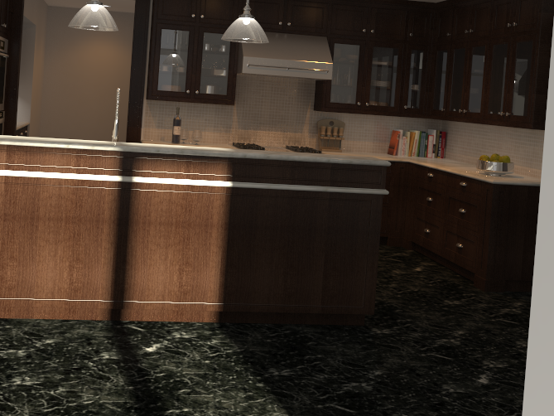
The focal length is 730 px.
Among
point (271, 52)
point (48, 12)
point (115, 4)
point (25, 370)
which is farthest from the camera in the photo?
point (48, 12)

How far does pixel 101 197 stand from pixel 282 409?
169cm

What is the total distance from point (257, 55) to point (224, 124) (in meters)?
0.96

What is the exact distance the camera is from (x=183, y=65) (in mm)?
7324

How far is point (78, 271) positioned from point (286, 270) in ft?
4.24

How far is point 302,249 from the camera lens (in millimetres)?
4744

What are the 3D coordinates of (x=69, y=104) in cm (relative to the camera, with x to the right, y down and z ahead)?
(-314, -155, 1078)

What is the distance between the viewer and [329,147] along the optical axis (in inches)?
317

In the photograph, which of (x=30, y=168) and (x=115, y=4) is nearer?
(x=30, y=168)

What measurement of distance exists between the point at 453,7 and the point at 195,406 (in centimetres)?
539

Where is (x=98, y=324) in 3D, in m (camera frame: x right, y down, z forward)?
(-1.09, 0.70, 4.51)

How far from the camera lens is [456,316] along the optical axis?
17.8 ft

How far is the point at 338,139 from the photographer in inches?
314

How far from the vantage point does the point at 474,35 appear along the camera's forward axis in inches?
276

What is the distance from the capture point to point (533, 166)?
6.62 metres

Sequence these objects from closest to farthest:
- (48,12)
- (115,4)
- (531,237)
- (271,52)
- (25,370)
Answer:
1. (25,370)
2. (531,237)
3. (271,52)
4. (115,4)
5. (48,12)

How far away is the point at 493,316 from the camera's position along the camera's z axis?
18.0ft

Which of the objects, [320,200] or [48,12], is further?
[48,12]

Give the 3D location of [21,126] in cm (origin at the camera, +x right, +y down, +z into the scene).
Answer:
(-302, -95, 845)

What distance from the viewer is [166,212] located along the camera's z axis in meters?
4.51

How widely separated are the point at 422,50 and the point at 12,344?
5451mm

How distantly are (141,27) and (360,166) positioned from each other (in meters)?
3.71

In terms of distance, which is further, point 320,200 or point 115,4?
point 115,4
